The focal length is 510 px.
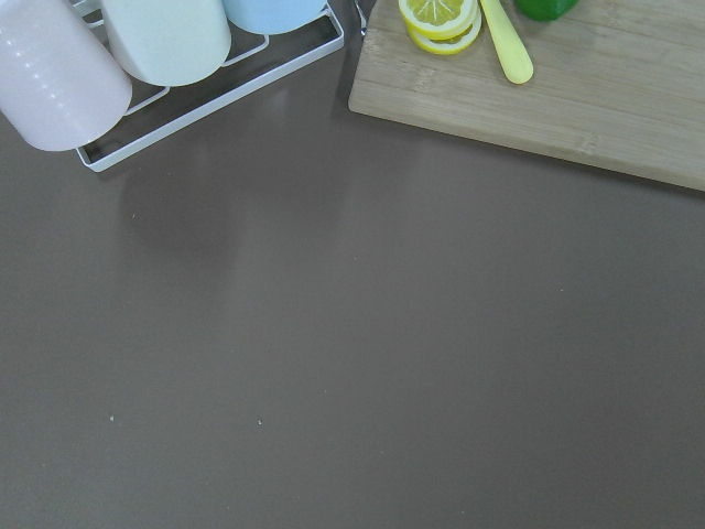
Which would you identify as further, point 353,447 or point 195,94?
point 195,94

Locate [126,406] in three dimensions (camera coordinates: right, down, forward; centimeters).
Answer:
(-16.9, 10.3, 38.2)

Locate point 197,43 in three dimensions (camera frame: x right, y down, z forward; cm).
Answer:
(-9.5, -13.7, 31.3)

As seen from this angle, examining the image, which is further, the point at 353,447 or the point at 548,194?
the point at 548,194

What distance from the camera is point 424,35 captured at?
39.4 cm

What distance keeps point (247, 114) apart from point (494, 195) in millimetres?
207

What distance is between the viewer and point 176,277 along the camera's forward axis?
0.395 m

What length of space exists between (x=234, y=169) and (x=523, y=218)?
0.758 feet

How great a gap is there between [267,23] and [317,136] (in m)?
0.101

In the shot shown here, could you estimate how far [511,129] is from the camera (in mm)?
396

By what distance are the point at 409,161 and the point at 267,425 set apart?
0.756ft

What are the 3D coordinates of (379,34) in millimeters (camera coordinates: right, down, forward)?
(21, -184, 406)

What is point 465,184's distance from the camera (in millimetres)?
404

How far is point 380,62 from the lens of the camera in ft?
1.321

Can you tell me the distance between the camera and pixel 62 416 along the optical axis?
38.1cm

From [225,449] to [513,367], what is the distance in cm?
22.3

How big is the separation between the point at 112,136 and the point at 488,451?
1.240 ft

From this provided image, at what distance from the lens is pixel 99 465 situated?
37.6 centimetres

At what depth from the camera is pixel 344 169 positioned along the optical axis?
406 mm

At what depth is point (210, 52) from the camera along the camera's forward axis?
0.323 metres

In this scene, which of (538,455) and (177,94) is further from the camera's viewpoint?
(177,94)
